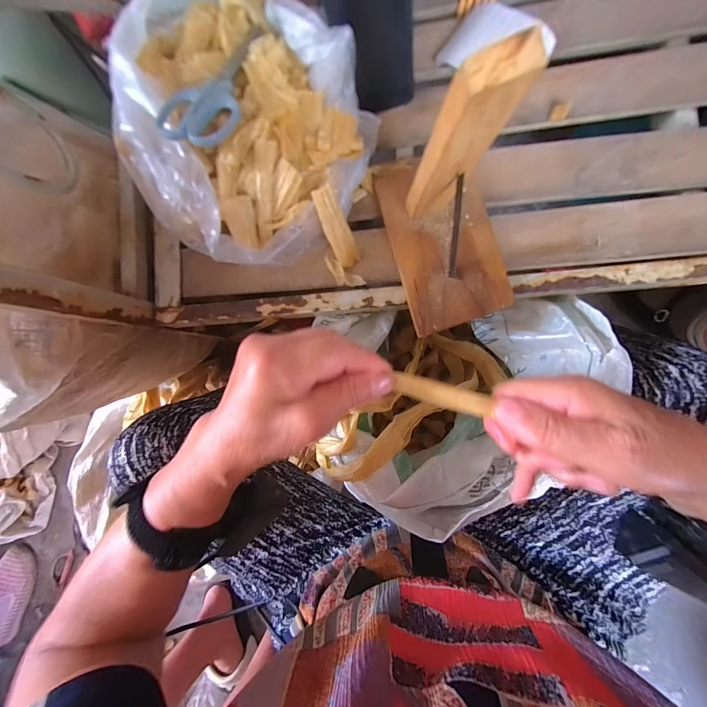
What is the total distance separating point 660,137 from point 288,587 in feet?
2.047

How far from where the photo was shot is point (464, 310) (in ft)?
1.031

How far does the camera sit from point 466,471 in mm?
312

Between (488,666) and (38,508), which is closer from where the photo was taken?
(488,666)

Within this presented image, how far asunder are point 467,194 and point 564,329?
6.80 inches

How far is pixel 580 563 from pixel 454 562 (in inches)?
4.73

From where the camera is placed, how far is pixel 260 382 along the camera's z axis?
15.5 cm

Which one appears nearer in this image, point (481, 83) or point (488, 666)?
point (481, 83)

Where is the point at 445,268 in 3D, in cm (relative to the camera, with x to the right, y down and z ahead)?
(9.5, -8.8, 31.6)

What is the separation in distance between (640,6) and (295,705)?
0.672 metres

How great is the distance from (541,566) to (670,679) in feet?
2.054

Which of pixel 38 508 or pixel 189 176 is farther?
pixel 38 508

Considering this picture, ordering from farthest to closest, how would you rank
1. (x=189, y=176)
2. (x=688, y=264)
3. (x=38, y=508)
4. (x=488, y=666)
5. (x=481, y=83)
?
(x=38, y=508) → (x=688, y=264) → (x=189, y=176) → (x=488, y=666) → (x=481, y=83)

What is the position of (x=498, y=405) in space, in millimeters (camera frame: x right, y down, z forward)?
(85, 31, 180)

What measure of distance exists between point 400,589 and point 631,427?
8.24 inches

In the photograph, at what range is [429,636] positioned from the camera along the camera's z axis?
8.64 inches

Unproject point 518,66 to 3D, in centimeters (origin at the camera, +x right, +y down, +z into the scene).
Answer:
(8.0, -13.8, 14.8)

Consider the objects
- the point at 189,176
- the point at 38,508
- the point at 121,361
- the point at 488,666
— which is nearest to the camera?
the point at 488,666

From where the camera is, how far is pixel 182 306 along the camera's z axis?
1.161 ft

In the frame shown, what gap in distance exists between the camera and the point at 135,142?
0.273 meters

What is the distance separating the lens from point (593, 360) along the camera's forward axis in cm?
29.5

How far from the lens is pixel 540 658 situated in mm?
201

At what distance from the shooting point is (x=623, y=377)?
282 mm
